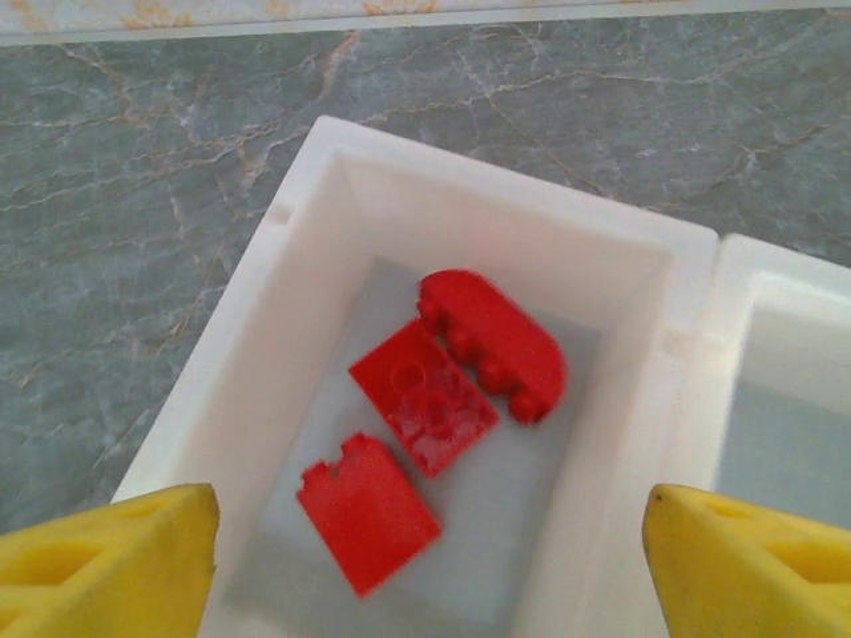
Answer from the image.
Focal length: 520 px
Can you tell if your hand is to the left of the white three-compartment tray seen at [505, 200]? True or false? -> true
How far should the flat four-stud plate seen at [423, 396] move left/right, up/down and forward/back, in the camera's frame, to reach where the white three-compartment tray seen at [505, 200] is? In cm, please. -> 2.4 right, 6.0 up, 3.2 back
